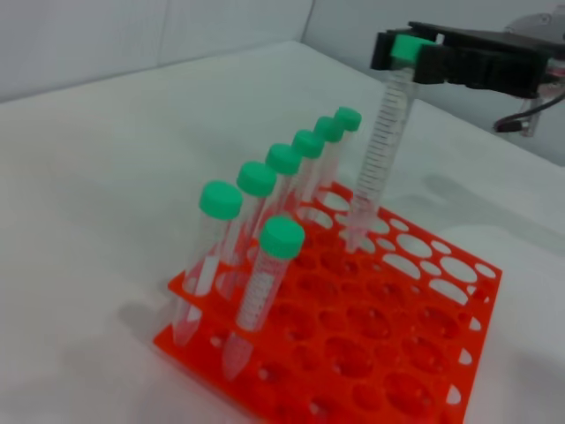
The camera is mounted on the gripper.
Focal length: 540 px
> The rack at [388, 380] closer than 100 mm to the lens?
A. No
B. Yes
A
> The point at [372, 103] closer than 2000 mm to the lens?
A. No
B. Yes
B
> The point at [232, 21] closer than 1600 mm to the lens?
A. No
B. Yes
B
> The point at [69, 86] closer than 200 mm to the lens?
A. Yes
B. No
B
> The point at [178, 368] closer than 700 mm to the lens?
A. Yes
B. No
A
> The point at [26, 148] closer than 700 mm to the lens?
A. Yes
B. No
A
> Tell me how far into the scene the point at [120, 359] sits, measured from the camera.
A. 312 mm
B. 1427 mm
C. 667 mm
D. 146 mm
A
